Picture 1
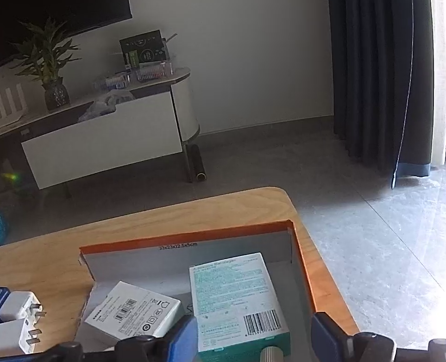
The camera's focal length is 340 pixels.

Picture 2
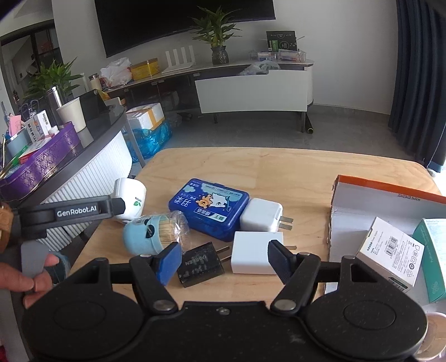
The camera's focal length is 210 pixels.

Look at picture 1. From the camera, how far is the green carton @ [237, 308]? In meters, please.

The green carton @ [237, 308] sits about 0.247 m away.

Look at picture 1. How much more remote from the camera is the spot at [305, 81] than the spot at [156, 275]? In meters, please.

That's about 1.239 m.

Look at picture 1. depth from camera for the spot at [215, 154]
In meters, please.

It's about 1.573 m away.

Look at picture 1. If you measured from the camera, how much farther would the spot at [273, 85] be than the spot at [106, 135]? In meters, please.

Something like 0.400 m.

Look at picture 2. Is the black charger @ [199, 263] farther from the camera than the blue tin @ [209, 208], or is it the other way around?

I'd go with the blue tin.

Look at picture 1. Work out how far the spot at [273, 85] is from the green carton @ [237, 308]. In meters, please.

1.453 m or so.

